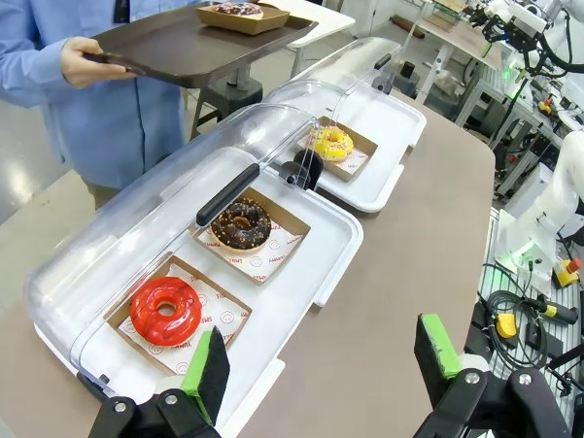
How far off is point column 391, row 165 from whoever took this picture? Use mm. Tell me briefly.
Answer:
The camera depth at point column 391, row 165 is 735 mm.
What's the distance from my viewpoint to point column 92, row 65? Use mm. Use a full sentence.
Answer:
Looking through the camera, point column 92, row 65 is about 360 mm away.
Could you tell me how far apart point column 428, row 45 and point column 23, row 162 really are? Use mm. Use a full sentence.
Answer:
Taking depth into account, point column 428, row 45 and point column 23, row 162 are 4881 mm apart.
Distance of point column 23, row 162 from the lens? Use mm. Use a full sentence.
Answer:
Looking through the camera, point column 23, row 162 is about 1535 mm away.
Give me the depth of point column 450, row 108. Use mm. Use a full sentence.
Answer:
In camera coordinates, point column 450, row 108 has a depth of 2385 mm.
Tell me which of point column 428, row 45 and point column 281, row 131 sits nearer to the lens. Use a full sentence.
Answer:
From the camera's viewpoint, the closer of point column 428, row 45 and point column 281, row 131 is point column 281, row 131.
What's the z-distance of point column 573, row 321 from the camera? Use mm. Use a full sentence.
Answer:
Point column 573, row 321 has a depth from the camera of 745 mm.
